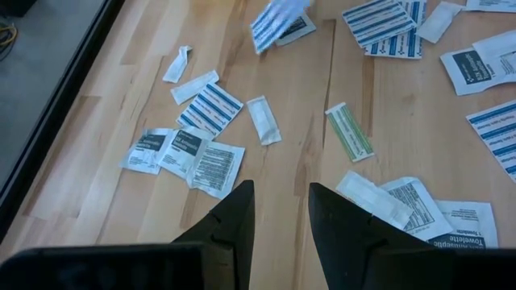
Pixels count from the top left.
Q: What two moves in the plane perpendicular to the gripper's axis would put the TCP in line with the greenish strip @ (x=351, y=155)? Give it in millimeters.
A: Move 74 mm to the right and 34 mm down.
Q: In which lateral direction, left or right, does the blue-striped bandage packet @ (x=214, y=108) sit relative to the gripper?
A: Easy: left.
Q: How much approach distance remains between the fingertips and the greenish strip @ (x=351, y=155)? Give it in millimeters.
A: I'd say 127 mm.
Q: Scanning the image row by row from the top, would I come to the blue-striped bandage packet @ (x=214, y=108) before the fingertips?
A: Yes.
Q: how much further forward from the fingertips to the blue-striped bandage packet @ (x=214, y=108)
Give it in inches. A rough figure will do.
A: Around 8 in to go.
